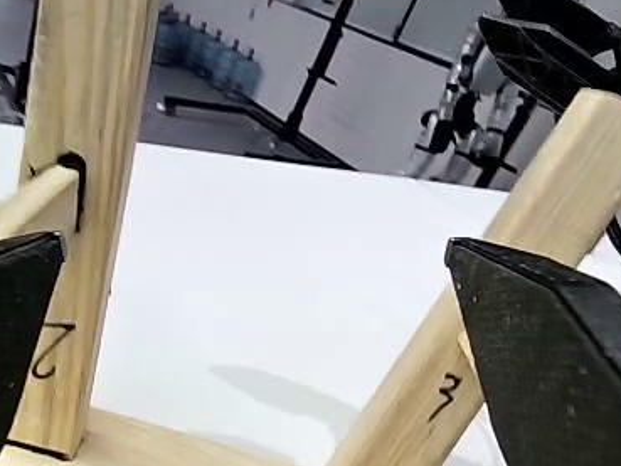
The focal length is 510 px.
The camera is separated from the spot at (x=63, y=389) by 20.1 cm.
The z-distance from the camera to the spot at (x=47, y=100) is 16.2 cm.
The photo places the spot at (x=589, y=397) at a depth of 6.3 cm.
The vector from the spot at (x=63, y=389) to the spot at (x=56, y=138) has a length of 10.2 cm.
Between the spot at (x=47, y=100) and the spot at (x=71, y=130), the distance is 1.2 cm.
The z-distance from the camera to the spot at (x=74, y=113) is 16.6 cm.
